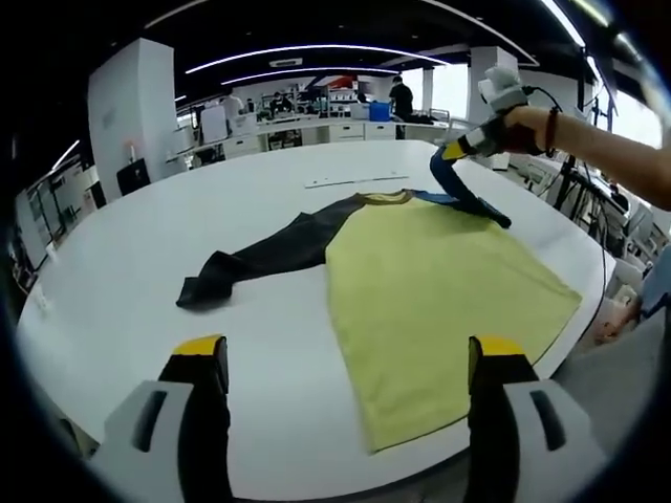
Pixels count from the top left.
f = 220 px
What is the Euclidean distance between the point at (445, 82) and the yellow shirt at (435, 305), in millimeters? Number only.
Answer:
6696
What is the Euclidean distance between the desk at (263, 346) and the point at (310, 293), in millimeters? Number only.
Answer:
89
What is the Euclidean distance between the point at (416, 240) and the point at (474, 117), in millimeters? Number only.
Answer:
4873
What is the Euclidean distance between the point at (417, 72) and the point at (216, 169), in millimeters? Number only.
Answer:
7032
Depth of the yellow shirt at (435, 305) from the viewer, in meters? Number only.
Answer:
0.240
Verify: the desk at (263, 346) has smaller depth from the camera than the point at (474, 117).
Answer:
yes
